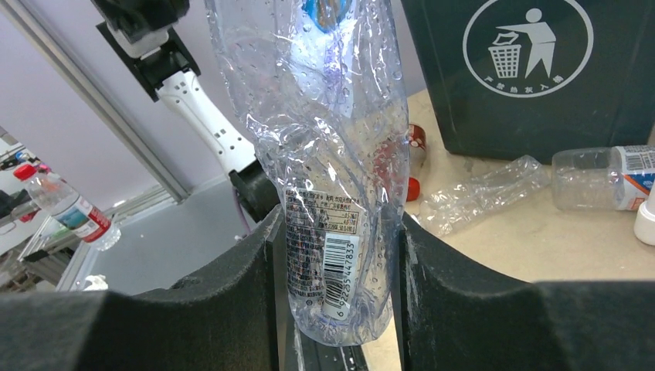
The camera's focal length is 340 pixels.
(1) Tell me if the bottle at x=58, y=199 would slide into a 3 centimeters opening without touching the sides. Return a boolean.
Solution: False
